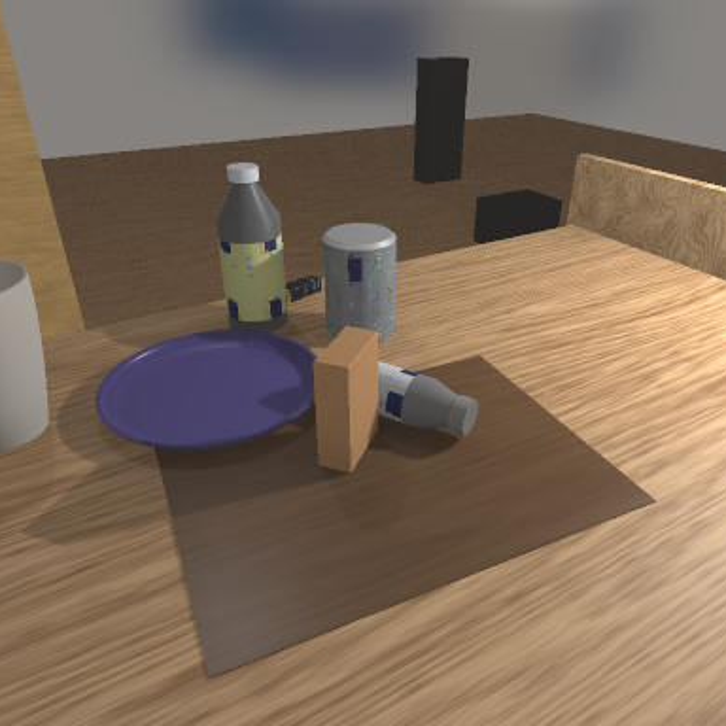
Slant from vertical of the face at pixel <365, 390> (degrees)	0
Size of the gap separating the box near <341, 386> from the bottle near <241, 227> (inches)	8
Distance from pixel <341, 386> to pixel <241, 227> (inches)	10
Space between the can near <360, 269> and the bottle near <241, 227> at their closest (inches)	2
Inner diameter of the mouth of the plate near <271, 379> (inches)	7
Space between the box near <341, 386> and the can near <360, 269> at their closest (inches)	5
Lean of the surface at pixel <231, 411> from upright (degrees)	90
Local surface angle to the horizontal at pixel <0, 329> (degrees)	85
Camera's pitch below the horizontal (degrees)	30
